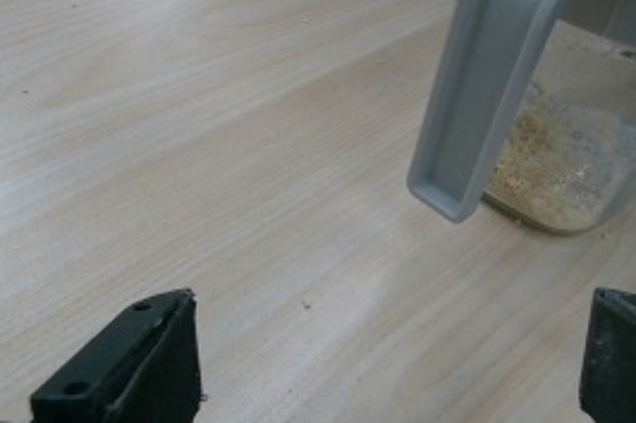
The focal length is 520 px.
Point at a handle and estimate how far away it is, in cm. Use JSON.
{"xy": [503, 22], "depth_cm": 11.5}
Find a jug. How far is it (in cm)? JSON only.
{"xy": [596, 84], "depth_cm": 13.9}
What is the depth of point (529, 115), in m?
0.156
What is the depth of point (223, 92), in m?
0.215
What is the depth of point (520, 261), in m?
0.174
